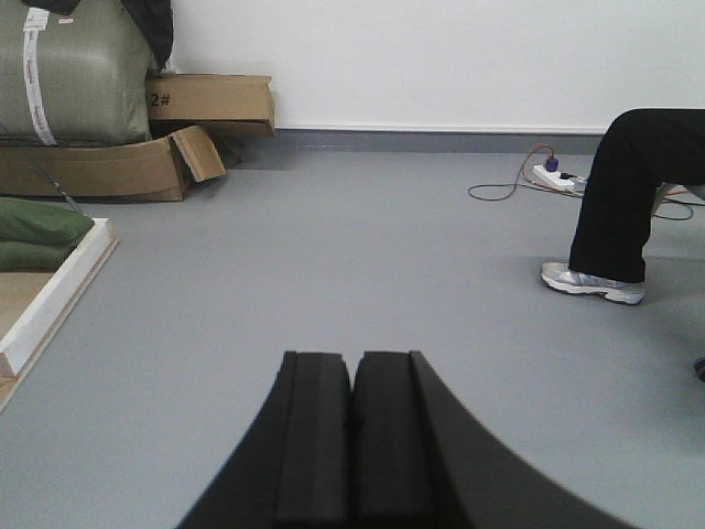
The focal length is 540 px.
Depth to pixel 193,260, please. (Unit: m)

approximately 1.81 m

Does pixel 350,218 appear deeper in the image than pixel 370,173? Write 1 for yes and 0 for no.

0

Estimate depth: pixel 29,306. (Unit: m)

approximately 1.44 m

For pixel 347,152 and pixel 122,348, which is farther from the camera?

pixel 347,152

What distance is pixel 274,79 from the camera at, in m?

approximately 2.49 m

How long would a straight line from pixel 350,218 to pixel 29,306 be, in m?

approximately 1.09 m

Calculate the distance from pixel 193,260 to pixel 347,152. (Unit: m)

approximately 1.10 m

